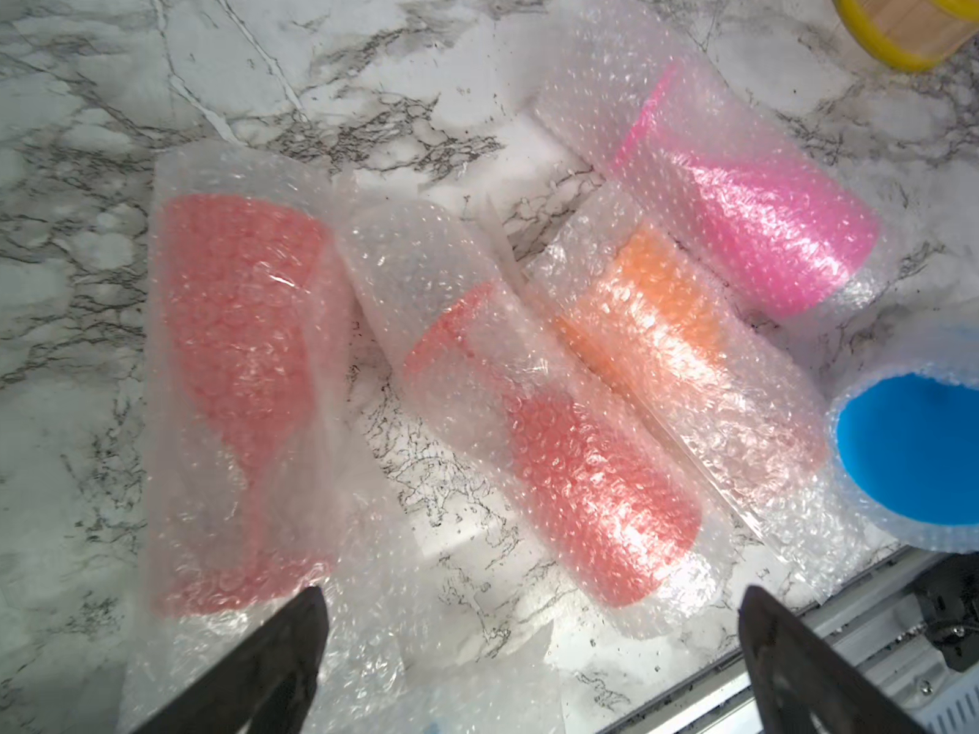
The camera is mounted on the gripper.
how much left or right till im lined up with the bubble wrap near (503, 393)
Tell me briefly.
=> Something like 0.9 centimetres left.
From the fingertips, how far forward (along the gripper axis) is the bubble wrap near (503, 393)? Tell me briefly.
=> 12.1 centimetres ahead.
